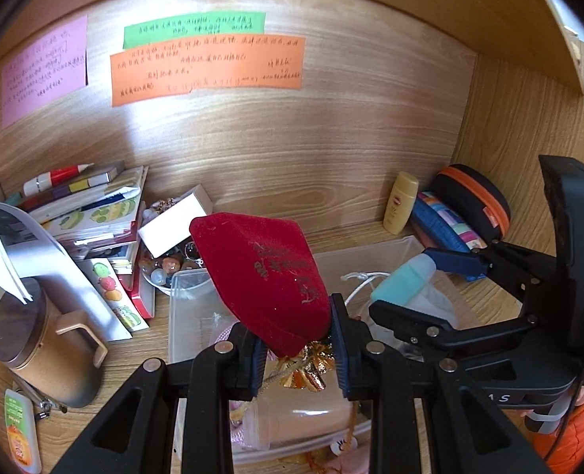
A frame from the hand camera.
Work out how far the red velvet pouch at <266, 277> is from the camera's viewpoint. Report lengths in cm. No need to be exact. Answer: 9cm.
whether the point at <177, 357> is farther from the viewer than the point at <472, 306>
Reply YES or NO. Answer: NO.
Find the difference in distance from the camera, the point at <503, 247> versus the point at <335, 327>. Report lengths in cm. No need to be exact. Answer: 5cm.
does the camera sit more than 17cm from the point at <277, 410>
Reply YES or NO. Answer: NO.
distance camera the point at <99, 175>
Report lengths in cm. No need to be exact. Answer: 17cm.
what depth is the point at <399, 380> at
Report lengths in cm. No need to be exact. Answer: 6cm.
